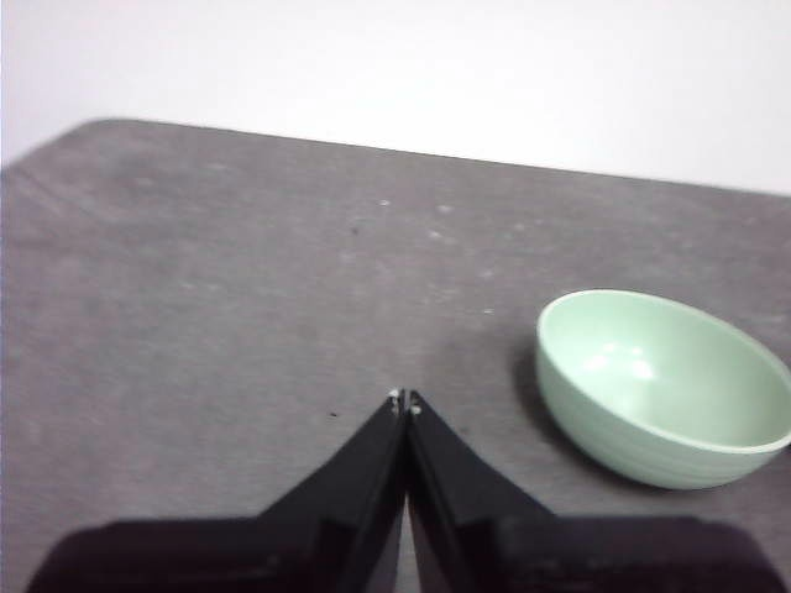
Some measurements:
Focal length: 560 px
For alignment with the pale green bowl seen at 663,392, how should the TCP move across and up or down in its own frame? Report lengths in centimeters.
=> 16.4 cm right, then 11.1 cm down.
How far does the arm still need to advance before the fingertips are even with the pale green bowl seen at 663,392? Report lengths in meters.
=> 0.200 m.
